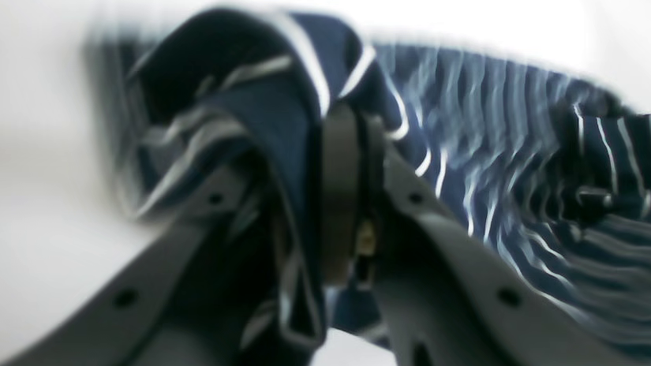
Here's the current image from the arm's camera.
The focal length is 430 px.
Q: Find the distance between the spot at pixel column 112, row 166 and the spot at pixel column 91, row 229. Measure in centimeters. Answer in JSON.
A: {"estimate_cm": 4.0}
Q: Find the distance between the spot at pixel column 136, row 32 and the spot at pixel column 31, row 174. Measure in centimeters. Answer in JSON.
A: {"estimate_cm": 12.0}
Q: Find the distance between the spot at pixel column 108, row 138 and the spot at pixel column 90, row 84. Measure in centimeters. Answer in JSON.
A: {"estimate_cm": 4.0}
Q: Please report the distance between the lens and the spot at pixel column 31, row 174. Measure in centimeters. Answer in JSON.
A: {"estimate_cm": 25.1}
Q: Depth of the spot at pixel column 112, row 166 from the viewer? Measure in centimeters. Answer in JSON.
A: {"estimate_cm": 26.6}
